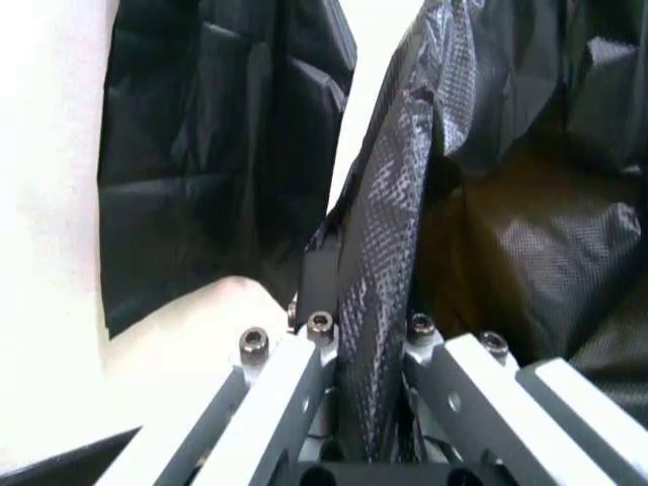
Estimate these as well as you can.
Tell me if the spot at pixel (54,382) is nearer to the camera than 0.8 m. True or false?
True
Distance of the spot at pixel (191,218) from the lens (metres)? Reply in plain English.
Its depth is about 0.371 m.
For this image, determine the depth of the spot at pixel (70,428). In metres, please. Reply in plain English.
About 0.385 m from the camera.
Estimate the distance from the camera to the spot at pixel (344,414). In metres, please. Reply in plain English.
0.092 m or so.
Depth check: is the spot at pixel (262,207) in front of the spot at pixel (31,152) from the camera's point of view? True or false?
False
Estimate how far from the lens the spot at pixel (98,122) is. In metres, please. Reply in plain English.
About 0.318 m from the camera.
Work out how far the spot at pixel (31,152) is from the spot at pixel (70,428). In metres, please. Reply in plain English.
My estimate is 0.247 m.
